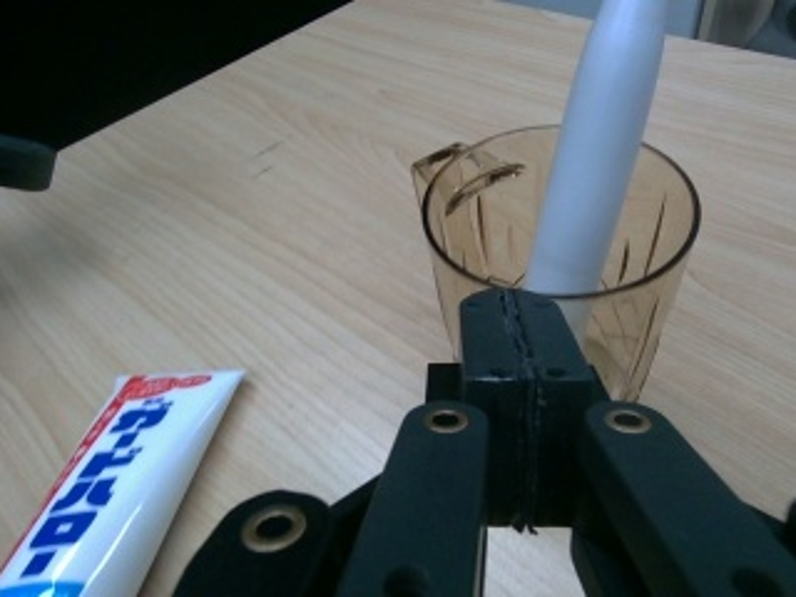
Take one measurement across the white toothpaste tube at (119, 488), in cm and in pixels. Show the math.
Real span ≈ 4.5 cm
Edge pixels: (71, 458), (171, 520)
Span in the image = √((171 − 71)² + (520 − 458)²) = 118 px
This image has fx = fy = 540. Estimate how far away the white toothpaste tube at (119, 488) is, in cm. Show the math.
Depth = focal length × real span / span in the image = 540 × 4.5 / 118 = 20.6 cm
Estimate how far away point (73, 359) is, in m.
0.266
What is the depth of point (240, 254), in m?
0.304
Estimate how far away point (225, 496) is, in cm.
21.1
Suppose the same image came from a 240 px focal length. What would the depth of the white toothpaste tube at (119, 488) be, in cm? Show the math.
Depth = focal length × real span / span in the image = 240 × 4.5 / 118 = 9.2 cm
